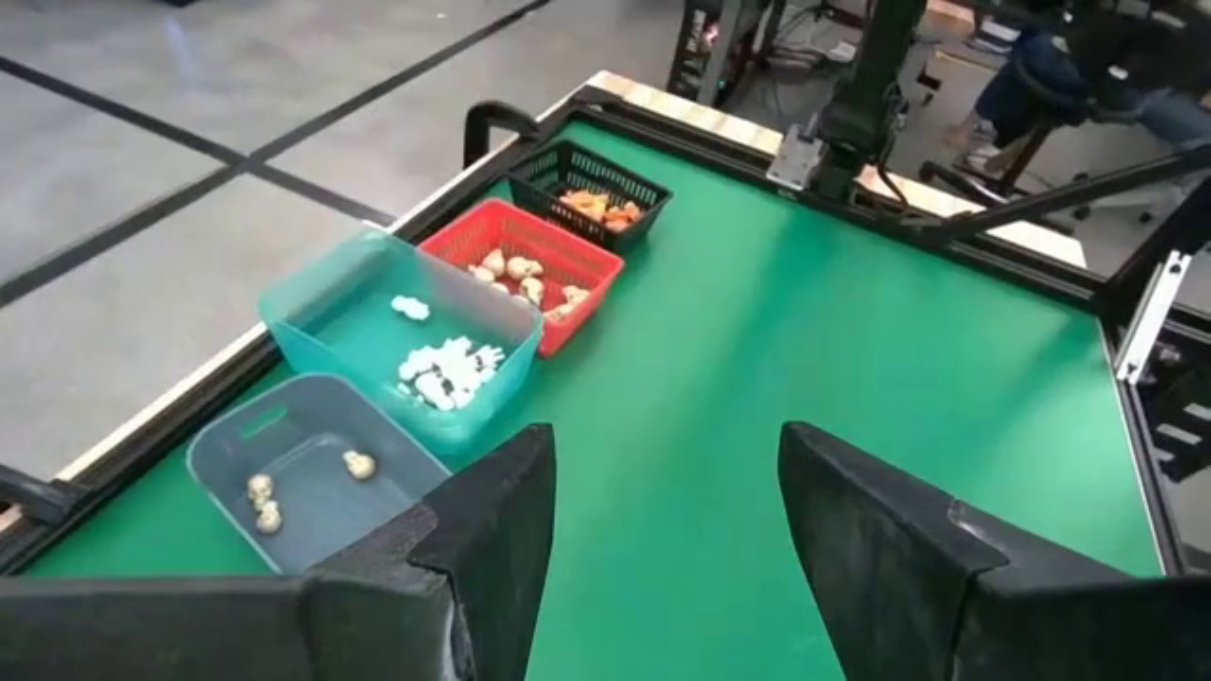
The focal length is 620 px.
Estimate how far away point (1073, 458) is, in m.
0.578
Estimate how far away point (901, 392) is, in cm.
59.8
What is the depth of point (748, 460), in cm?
50.6
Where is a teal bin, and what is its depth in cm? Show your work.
Position in the image: (337, 330)
Edge pixels: (299, 271), (511, 396)
Apparent size = √((511 − 299)² + (396 − 271)²) = 246 px
Real size ≈ 19.3 cm
Depth = focal length × real size / apparent size = 620 × 19.3 / 246 = 48.6 cm
